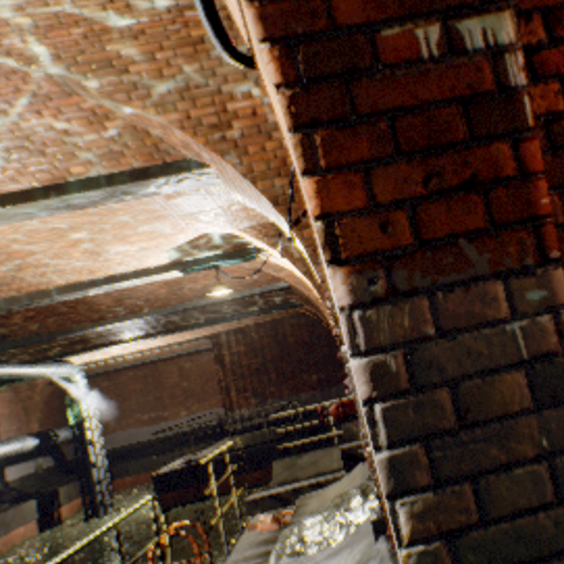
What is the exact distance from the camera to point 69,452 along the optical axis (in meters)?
35.9

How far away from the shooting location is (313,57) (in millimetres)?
1346

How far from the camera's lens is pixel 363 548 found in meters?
6.49

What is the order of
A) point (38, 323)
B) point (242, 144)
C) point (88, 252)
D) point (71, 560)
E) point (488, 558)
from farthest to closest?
point (71, 560)
point (38, 323)
point (88, 252)
point (242, 144)
point (488, 558)

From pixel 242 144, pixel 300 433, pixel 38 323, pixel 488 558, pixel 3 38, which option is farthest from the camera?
pixel 300 433

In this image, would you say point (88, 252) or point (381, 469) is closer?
point (381, 469)

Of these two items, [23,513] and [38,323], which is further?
[23,513]

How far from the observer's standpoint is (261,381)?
26.4 metres

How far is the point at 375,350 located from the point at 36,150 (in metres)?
5.83

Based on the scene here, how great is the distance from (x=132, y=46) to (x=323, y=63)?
4.27 meters

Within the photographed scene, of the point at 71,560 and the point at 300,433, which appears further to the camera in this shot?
the point at 71,560

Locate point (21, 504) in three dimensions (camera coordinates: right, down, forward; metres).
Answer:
(-8.58, 7.58, 25.37)

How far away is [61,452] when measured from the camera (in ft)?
115

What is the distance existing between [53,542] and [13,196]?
76.2ft

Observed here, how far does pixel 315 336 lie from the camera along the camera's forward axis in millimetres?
26442

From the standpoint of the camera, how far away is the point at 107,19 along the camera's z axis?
4895mm

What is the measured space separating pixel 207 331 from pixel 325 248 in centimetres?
2548

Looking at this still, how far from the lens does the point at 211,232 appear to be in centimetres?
1108

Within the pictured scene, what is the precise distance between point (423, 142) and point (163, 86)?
184 inches

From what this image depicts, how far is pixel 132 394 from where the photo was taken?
36987 millimetres

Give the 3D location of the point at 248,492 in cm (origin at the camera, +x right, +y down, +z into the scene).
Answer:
(-88, 683, 2268)

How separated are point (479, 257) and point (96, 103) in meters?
5.22

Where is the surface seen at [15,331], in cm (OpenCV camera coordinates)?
(-588, 109, 1680)
